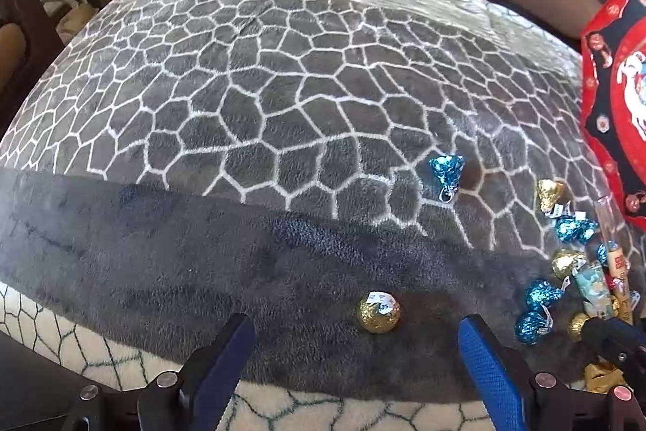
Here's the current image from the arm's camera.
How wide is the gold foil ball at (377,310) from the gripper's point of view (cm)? About 2.1 cm.
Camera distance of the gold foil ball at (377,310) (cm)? Close to 13.6 cm.
